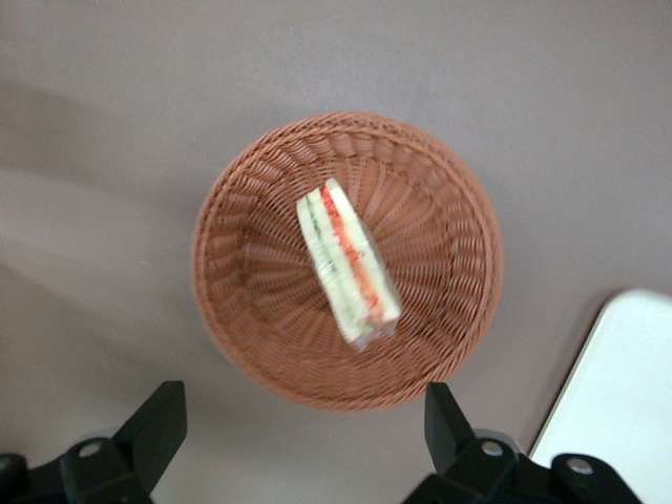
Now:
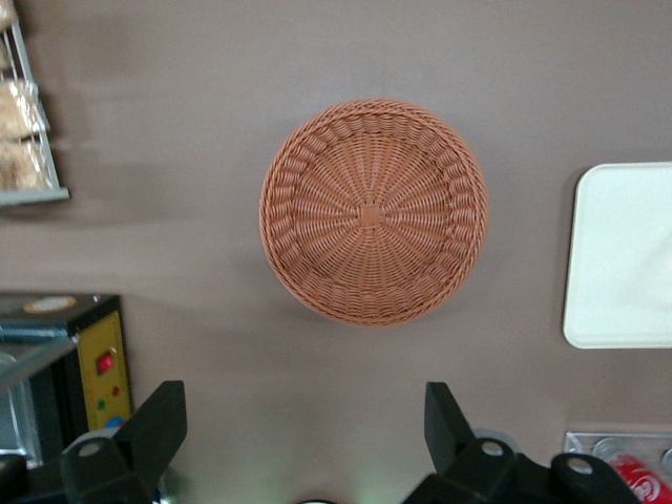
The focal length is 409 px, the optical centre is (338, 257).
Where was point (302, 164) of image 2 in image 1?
[277, 172]
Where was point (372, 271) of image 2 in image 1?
[325, 331]
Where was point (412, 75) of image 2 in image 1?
[455, 104]
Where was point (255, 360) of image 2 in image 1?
[146, 391]
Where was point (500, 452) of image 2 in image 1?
on the gripper
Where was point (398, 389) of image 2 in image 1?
[313, 472]
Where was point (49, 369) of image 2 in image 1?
out of view
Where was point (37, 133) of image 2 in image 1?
out of view
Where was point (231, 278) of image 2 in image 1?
[143, 284]
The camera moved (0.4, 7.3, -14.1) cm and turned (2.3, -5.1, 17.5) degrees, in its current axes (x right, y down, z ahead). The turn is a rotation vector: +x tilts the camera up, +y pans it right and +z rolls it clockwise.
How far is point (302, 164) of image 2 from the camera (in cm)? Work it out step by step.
In image 1: (277, 172)
Lens distortion: small
Corrected for the turn = (277, 172) rotated by (-2.3, 5.1, -17.5) degrees = (294, 206)
Shift in y = 206 - 164 = 42 px
Pixels from centre = 206 - 257 = -51 px
Depth = (focal length * move down - pixels from centre * move ahead) / shift = (409 * 7.3 - (-51) * (-14.1)) / 42 = (2985.7 - 719.1) / 42 = 2266.6 / 42 = 54.0 cm
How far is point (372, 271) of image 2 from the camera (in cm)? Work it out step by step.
In image 1: (325, 331)
Lens distortion: small
Corrected for the turn = (325, 331) rotated by (-2.3, 5.1, -17.5) degrees = (387, 343)
Shift in y = 343 - 271 = 72 px
Pixels from centre = 343 - 257 = 86 px
Depth = (focal length * move down - pixels from centre * move ahead) / shift = (409 * 7.3 - 86 * (-14.1)) / 72 = (2985.7 - (-1212.6)) / 72 = 4198.3 / 72 = 58.3 cm
